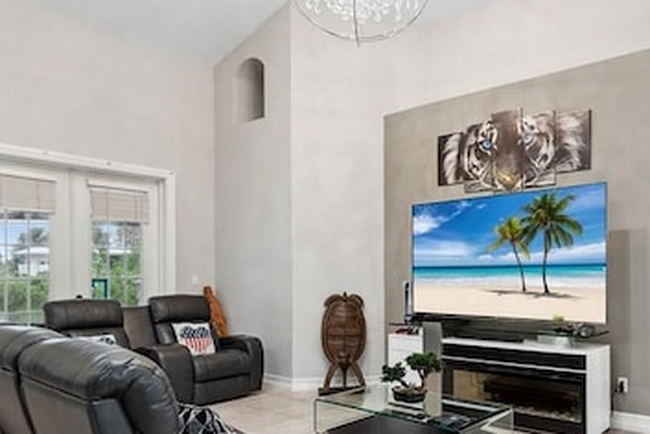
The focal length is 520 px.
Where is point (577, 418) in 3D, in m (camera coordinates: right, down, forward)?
(1.73, 1.38, 3.20)

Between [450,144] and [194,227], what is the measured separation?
3.11m

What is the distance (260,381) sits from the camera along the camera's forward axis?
5145 mm

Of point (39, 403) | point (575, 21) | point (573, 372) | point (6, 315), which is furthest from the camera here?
point (6, 315)

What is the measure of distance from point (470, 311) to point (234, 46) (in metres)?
4.10

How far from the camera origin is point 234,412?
4.48 meters

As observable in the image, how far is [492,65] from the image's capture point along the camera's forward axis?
4.68 meters

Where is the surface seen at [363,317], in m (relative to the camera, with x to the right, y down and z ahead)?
(0.41, 1.03, 5.25)

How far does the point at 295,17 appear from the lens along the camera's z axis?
217 inches

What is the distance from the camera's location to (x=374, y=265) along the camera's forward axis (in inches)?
213

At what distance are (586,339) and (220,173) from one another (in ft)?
14.6

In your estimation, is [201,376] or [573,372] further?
[201,376]

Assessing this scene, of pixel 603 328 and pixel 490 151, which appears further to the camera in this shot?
pixel 490 151

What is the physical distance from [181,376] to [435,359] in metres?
2.48

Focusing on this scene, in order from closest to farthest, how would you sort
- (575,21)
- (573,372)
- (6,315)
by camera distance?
1. (573,372)
2. (575,21)
3. (6,315)

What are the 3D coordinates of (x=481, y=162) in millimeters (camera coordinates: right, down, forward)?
(1416, -486, 4576)

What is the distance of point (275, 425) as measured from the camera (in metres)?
3.99

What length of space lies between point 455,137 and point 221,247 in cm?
301

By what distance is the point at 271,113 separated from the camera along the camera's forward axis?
5.73 m

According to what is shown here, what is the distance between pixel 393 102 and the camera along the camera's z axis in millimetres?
5576

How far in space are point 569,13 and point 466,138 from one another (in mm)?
1292

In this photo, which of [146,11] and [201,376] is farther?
[146,11]

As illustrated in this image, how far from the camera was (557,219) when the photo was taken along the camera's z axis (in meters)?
3.62
